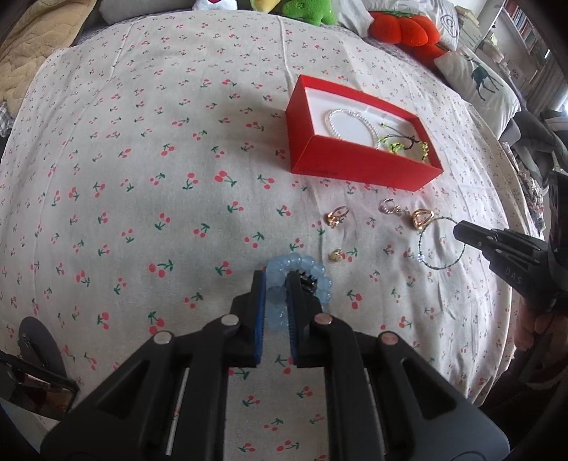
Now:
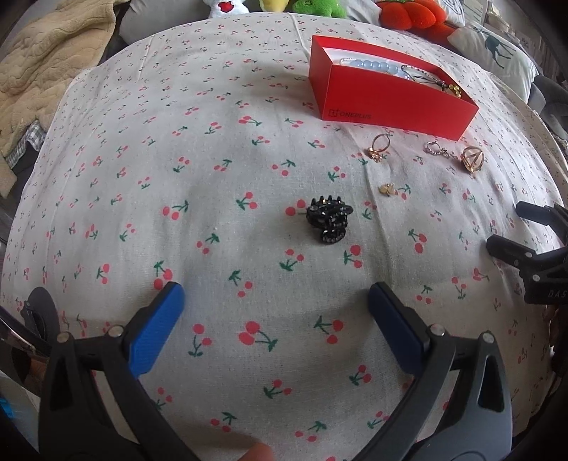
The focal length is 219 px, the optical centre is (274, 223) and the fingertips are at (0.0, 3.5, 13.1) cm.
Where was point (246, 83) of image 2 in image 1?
[222, 118]
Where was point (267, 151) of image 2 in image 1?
[240, 221]
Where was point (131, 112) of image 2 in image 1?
[104, 133]
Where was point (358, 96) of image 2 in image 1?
[329, 160]
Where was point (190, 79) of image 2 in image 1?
[165, 97]
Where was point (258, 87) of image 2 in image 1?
[235, 127]
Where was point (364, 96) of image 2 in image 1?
[334, 160]
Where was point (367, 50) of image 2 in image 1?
[350, 95]
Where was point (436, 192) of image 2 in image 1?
[380, 253]
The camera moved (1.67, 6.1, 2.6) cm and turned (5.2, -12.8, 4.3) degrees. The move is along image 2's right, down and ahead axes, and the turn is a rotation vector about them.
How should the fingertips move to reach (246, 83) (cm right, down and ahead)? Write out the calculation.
Match in image 1: (222, 118)
Lens distortion: too large to triangulate
Depth ≈ 20.1 cm
Right of the camera ≈ -3.1 cm
Down from the camera ≈ -15.1 cm
Offset = (right, down, depth) - fingertips = (-3.1, -15.1, 20.1) - (0.0, 3.5, 13.1) = (-3.1, -18.6, 7.0) cm
Would closing now pinch that exact spot? no
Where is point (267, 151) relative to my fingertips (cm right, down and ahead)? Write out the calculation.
Match in image 1: (240, 221)
Lens distortion: small
With the camera's turn undone = (240, 221) rotated by (-5.2, 12.8, -4.3) degrees = (290, 242)
Shift in y = 242 - 151 = 91 px
Pixels from centre = 242 - 223 = 19 px
Depth = (focal length · move down - pixels from centre · move ahead) / shift = (219 · 6.1 - 19 · 2.6) / 91 = (1335.9 - 49.4) / 91 = 1286.5 / 91 = 14.1 cm
Right of the camera = (x - centre x) · depth / focal length = (267 - 274) · 14.1 / 219 = -0.5 cm
Down from the camera = (y - centre y) · depth / focal length = (151 - 223) · 14.1 / 219 = -4.6 cm
Offset = (right, down, depth) - fingertips = (-0.5, -4.6, 14.1) - (0.0, 3.5, 13.1) = (-0.5, -8.1, 1.0) cm
Would closing now pinch that exact spot? no
